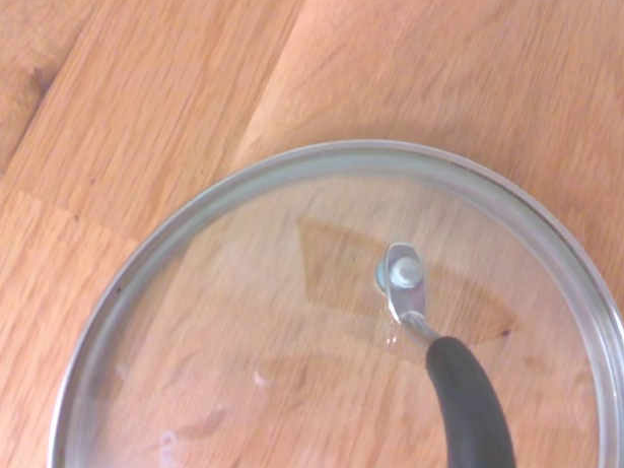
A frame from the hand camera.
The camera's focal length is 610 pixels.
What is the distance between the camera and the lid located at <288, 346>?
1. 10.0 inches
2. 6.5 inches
2
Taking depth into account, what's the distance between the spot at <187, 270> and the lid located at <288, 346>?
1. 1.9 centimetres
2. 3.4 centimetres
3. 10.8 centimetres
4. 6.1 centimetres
2
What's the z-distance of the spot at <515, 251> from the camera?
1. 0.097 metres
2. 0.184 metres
2
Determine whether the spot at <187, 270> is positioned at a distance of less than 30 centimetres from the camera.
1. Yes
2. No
1
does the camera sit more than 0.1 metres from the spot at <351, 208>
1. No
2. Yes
2
